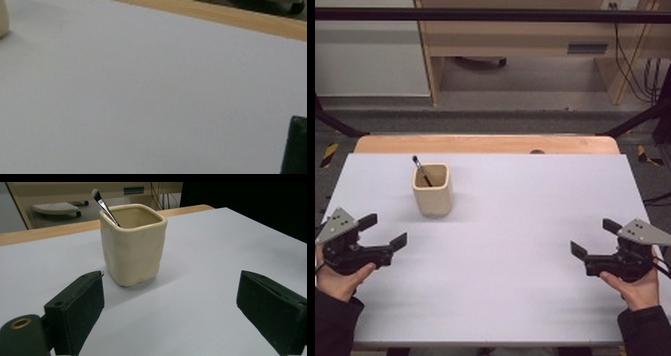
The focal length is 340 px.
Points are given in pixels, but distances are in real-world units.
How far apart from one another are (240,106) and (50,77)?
183 millimetres

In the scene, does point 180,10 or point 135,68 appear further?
point 180,10

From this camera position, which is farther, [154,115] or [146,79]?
[146,79]

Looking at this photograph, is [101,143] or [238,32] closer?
[101,143]

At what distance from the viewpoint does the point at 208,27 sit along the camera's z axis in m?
0.423

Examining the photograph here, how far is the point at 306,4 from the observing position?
1923 millimetres

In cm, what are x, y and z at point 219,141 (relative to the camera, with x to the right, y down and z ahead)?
(4.9, 4.3, 27.0)

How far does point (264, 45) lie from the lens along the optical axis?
38.8 cm

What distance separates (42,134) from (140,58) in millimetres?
142

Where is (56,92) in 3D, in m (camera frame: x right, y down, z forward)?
(-0.092, 0.005, 0.312)

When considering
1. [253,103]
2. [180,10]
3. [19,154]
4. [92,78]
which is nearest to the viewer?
[19,154]

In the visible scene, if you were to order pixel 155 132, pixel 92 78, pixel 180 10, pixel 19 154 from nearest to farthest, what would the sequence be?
pixel 19 154, pixel 155 132, pixel 92 78, pixel 180 10

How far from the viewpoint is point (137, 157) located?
0.252 m

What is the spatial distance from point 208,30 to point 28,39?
0.214 m

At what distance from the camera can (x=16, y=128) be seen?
271mm

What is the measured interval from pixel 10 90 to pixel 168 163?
6.75 inches

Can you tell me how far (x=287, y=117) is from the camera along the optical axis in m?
0.296

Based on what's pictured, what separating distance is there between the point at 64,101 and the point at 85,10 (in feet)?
0.653

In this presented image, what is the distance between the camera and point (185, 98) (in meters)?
0.311

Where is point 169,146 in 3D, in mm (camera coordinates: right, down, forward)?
(12, 46, 264)

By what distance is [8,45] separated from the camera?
0.383 m

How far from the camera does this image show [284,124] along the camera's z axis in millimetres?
289

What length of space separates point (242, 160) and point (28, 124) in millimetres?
172
